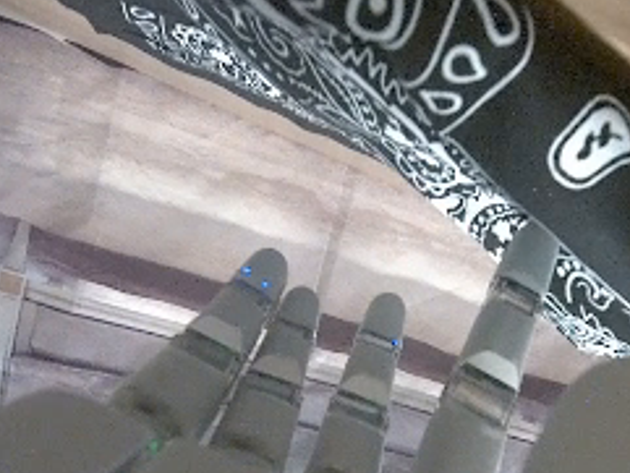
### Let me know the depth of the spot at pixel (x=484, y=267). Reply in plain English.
In this image, the depth of the spot at pixel (x=484, y=267) is roughly 63.8 cm.

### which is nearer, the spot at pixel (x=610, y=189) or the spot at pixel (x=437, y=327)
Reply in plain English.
In the depth comparison of the spot at pixel (x=610, y=189) and the spot at pixel (x=437, y=327), the closer one is the spot at pixel (x=610, y=189).

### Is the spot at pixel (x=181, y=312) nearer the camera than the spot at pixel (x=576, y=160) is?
no

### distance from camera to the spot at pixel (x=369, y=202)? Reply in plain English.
Looking through the camera, the spot at pixel (x=369, y=202) is about 63.4 cm away.

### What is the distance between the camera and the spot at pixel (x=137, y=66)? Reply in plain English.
The depth of the spot at pixel (x=137, y=66) is 61.1 cm.

